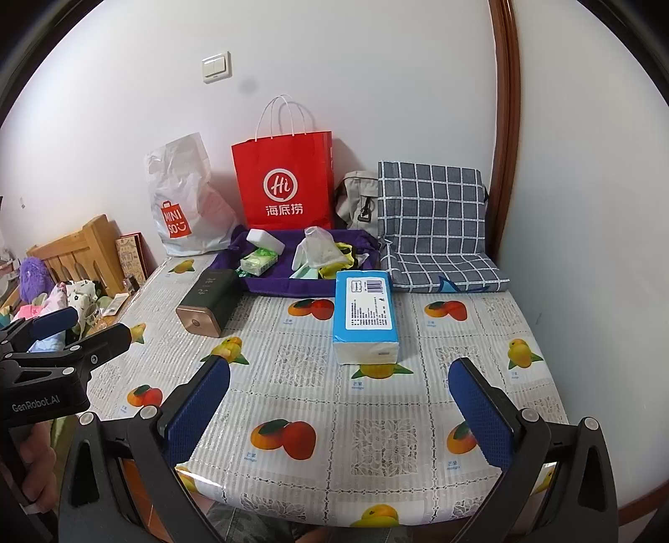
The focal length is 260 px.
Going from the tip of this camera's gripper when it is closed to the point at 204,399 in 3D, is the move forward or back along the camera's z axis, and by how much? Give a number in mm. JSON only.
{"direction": "back", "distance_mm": 48}

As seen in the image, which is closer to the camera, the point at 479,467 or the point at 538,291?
the point at 479,467

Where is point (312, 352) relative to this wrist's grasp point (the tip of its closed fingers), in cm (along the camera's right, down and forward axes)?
(-4.2, 7.0, 25.9)

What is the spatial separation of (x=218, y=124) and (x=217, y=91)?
0.106m

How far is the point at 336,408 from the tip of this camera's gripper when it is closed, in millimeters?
221

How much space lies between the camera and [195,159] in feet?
1.580

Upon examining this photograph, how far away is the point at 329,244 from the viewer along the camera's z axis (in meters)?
0.509

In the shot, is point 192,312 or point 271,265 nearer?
point 192,312

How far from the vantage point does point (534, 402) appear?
27.2 centimetres

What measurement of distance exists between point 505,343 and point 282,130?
0.722 m

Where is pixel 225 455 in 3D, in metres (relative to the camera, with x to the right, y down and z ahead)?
(-0.144, 0.217, 0.249)

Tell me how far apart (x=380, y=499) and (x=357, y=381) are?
169 mm

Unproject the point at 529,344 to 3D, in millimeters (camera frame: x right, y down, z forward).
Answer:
(337, 108, 357)

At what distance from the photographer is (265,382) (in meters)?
0.342

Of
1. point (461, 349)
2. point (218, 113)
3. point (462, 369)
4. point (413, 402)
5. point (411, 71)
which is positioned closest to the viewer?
point (462, 369)

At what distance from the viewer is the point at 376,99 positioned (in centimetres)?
54.5

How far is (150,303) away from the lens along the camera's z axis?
487mm

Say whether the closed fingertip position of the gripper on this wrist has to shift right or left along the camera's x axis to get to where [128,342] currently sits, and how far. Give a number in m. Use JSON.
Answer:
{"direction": "left", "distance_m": 0.140}

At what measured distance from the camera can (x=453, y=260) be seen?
551 millimetres

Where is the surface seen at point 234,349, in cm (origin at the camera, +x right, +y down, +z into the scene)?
(-17.3, 10.9, 39.2)

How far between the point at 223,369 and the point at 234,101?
2.446 feet

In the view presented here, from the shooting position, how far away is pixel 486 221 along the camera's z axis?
698 millimetres

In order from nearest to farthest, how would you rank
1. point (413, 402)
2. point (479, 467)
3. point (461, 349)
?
point (479, 467)
point (413, 402)
point (461, 349)

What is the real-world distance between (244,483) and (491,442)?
0.292 m

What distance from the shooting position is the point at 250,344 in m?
0.402

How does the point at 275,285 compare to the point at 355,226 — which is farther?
the point at 355,226

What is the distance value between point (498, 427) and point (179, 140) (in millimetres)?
666
